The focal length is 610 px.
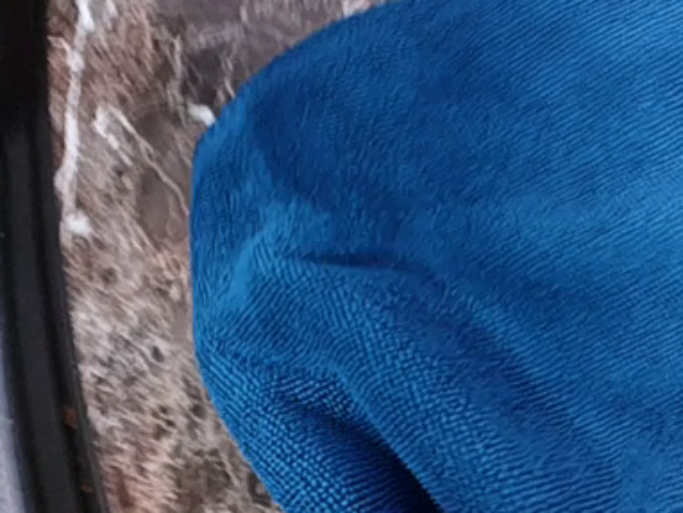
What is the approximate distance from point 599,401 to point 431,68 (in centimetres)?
7.2

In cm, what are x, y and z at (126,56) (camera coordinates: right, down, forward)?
(-8.6, -7.9, 22.4)

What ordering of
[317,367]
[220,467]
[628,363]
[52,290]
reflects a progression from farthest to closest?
[52,290], [220,467], [317,367], [628,363]

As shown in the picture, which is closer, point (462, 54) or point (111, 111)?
point (462, 54)

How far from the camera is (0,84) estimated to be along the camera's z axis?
9.2 cm

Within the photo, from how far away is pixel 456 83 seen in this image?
11.8 centimetres

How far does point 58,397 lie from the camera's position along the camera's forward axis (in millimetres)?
198

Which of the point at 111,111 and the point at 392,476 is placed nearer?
the point at 392,476

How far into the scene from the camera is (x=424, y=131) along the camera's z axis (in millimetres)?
120

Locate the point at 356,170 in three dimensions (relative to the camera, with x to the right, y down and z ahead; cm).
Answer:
(0.3, -1.8, 12.5)

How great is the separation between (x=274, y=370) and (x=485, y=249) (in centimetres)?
4.6

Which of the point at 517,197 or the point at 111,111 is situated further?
the point at 111,111

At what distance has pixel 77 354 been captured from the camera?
19.5cm

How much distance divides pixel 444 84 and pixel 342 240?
0.123 ft

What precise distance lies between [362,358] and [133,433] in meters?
0.10

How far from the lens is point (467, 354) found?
0.10 metres

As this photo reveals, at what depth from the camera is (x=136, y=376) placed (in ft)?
0.57

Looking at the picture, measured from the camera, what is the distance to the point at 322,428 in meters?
0.11

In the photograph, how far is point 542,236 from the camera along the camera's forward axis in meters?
0.10

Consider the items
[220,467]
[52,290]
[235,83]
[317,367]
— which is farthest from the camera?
[52,290]

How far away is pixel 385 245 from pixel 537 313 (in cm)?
3.3

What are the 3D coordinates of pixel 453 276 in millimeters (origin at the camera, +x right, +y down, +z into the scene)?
(21, 4, 113)

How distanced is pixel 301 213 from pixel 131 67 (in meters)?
0.14
